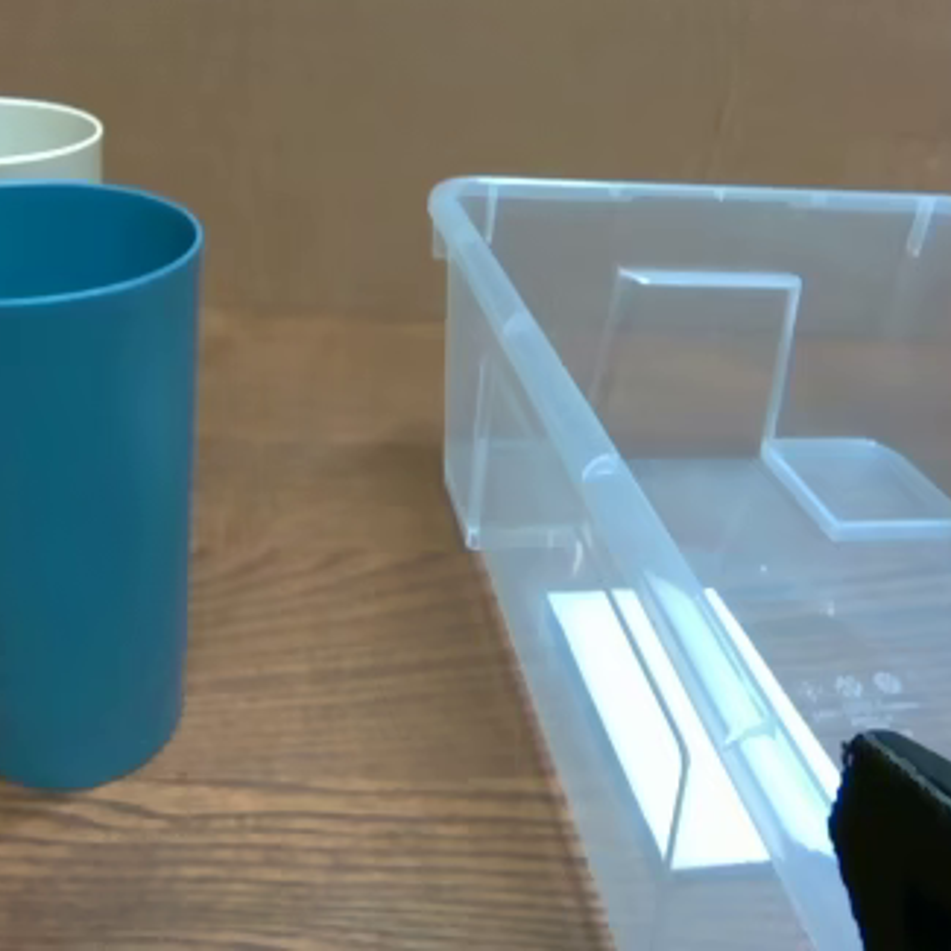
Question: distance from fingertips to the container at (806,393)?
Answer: 0.418 meters

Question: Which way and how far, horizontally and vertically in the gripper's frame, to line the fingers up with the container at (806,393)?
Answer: right: 0.206 meters and down: 0.114 meters

